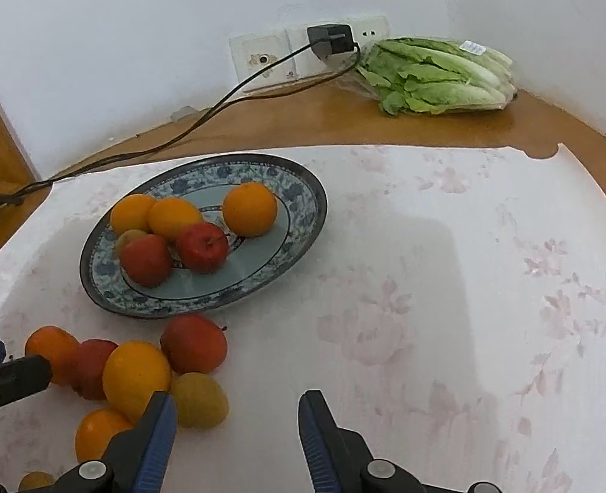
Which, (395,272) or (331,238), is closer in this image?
(395,272)

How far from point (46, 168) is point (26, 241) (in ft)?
0.650

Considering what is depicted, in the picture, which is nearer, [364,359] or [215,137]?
[364,359]

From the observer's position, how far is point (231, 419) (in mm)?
149

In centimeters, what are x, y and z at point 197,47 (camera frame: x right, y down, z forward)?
(-13.3, -28.7, 44.6)

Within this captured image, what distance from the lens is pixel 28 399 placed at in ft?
0.518

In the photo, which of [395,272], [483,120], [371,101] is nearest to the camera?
[395,272]

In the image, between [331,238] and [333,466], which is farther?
[331,238]

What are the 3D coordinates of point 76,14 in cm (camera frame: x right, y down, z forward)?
(-27.0, -32.3, 33.9)

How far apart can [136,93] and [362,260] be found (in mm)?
413

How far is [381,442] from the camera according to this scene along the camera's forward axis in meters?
0.135

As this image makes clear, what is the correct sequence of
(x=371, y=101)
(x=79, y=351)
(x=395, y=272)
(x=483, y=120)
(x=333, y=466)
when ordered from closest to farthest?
(x=333, y=466)
(x=79, y=351)
(x=395, y=272)
(x=483, y=120)
(x=371, y=101)

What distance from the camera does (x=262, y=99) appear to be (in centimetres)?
48.5

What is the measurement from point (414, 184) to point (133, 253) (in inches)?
8.16

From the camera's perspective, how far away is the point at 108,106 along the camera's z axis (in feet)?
1.424

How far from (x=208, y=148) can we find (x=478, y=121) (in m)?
0.313

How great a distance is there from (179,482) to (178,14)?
0.522 meters

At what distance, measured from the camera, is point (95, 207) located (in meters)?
0.316

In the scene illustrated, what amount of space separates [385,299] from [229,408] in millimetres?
99

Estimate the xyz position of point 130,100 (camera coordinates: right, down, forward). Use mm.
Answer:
(-231, -216, 445)

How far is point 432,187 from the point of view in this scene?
0.883ft

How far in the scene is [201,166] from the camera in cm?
30.4

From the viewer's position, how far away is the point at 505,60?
0.398 m
